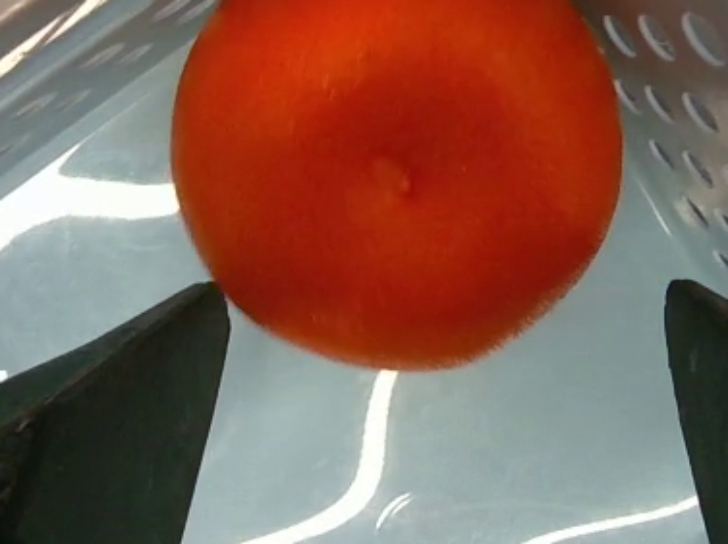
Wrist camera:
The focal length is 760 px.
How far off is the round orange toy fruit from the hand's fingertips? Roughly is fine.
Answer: The round orange toy fruit is 5 cm away.
